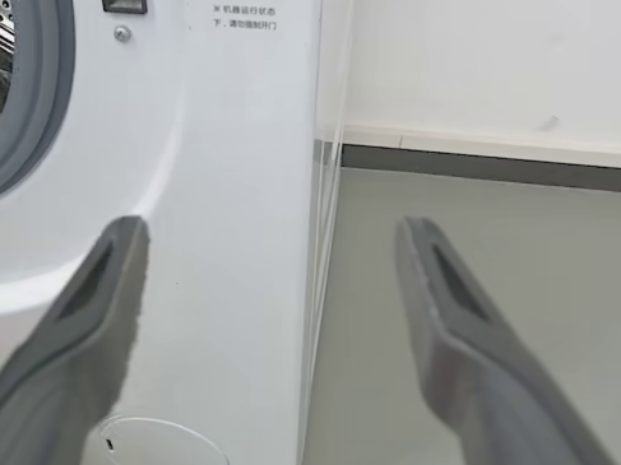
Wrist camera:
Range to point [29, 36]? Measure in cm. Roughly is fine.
roughly 32cm
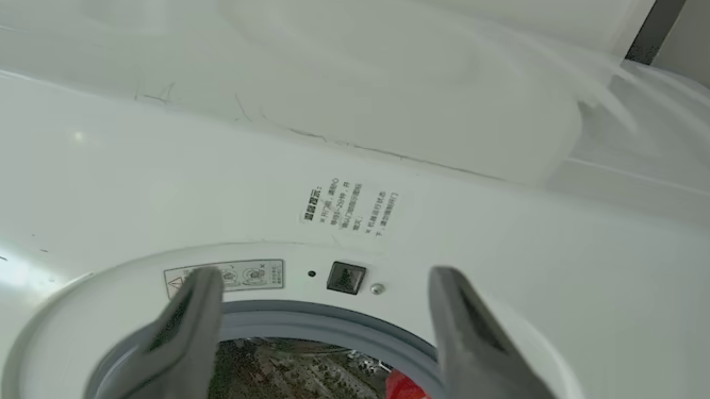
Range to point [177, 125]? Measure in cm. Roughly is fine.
roughly 27cm
